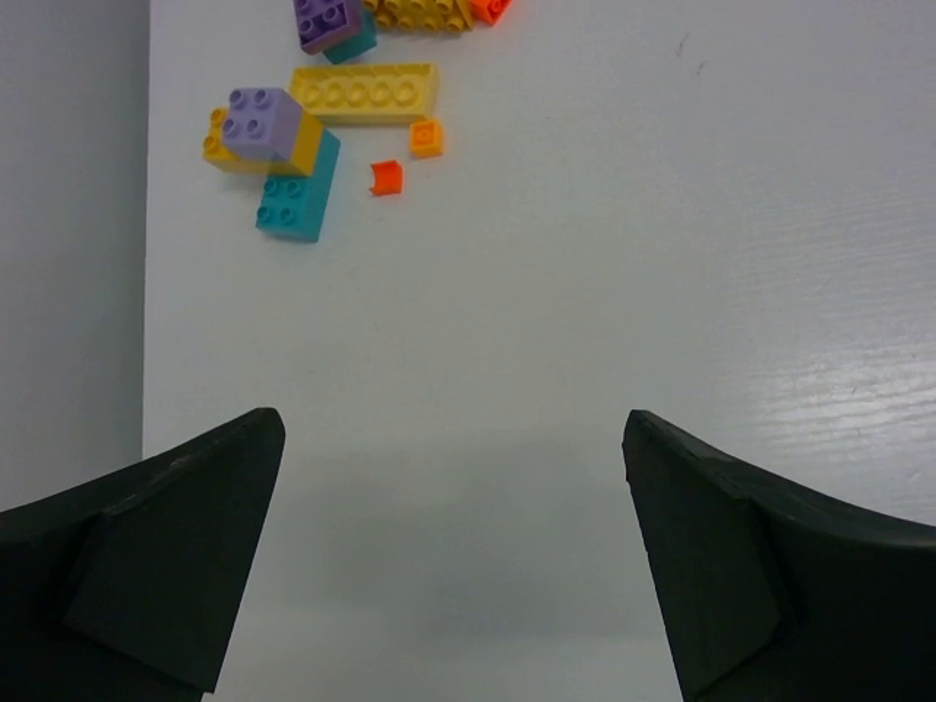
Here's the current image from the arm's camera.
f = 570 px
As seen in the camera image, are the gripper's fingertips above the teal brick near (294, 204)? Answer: No.
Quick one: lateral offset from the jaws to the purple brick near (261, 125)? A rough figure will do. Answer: 4 in left, approximately.
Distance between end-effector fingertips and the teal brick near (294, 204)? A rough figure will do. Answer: roughly 9 in
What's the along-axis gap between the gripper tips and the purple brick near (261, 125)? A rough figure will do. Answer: About 7 in, forward only.
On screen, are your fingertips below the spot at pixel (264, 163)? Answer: Yes.
